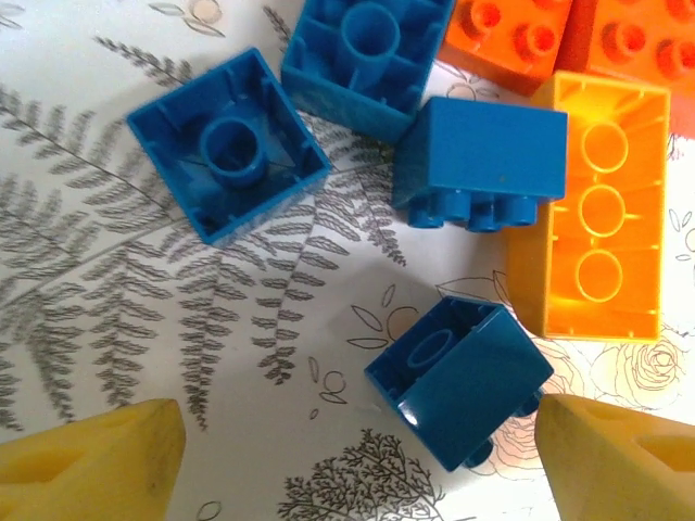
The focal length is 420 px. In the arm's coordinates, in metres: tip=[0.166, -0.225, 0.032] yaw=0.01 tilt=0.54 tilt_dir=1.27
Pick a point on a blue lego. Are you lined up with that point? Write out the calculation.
Blue lego: pixel (467, 369)
Going straight down, the gripper lands at: (345, 393)
Offset right in the image ≈ 0.020 m
Offset up in the image ≈ 0.012 m
Image right, in the arm's axes = (cos(yaw), sin(yaw)) = (cos(0.01), sin(0.01)) = (1.000, 0.010)
Image up, in the arm's axes = (-sin(yaw), cos(yaw)) = (-0.010, 1.000)
Move = offset right × image right + offset up × image up = 0.020 × (1.000, 0.010) + 0.012 × (-0.010, 1.000) = (0.020, 0.012) m
New position = tip + move = (0.166, -0.225) + (0.020, 0.012) = (0.186, -0.213) m
Distance to move = √(0.020² + 0.012²) = 0.023 m
Lined up (within 0.02 m)? 0.023 ≥ 0.02, so no
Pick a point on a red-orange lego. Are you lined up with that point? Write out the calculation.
Red-orange lego: pixel (505, 40)
Going straight down, the gripper lands at: (345, 393)
Offset right in the image ≈ 0.043 m
Offset up in the image ≈ 0.094 m
Image right, in the arm's axes = (cos(yaw), sin(yaw)) = (cos(0.01), sin(0.01)) = (1.000, 0.010)
Image up, in the arm's axes = (-sin(yaw), cos(yaw)) = (-0.010, 1.000)
Move = offset right × image right + offset up × image up = 0.043 × (1.000, 0.010) + 0.094 × (-0.010, 1.000) = (0.042, 0.094) m
New position = tip + move = (0.166, -0.225) + (0.042, 0.094) = (0.208, -0.131) m
Distance to move = √(0.042² + 0.094²) = 0.103 m
Lined up (within 0.02 m)? 0.103 ≥ 0.02, so no
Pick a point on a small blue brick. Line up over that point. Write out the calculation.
Small blue brick: pixel (476, 163)
Going straight down, the gripper lands at: (345, 393)
Offset right in the image ≈ 0.024 m
Offset up in the image ≈ 0.054 m
Image right, in the arm's axes = (cos(yaw), sin(yaw)) = (cos(0.01), sin(0.01)) = (1.000, 0.010)
Image up, in the arm's axes = (-sin(yaw), cos(yaw)) = (-0.010, 1.000)
Move = offset right × image right + offset up × image up = 0.024 × (1.000, 0.010) + 0.054 × (-0.010, 1.000) = (0.023, 0.054) m
New position = tip + move = (0.166, -0.225) + (0.023, 0.054) = (0.189, -0.171) m
Distance to move = √(0.023² + 0.054²) = 0.059 m
Lined up before moving (within 0.02 m)? 0.059 ≥ 0.02, so no
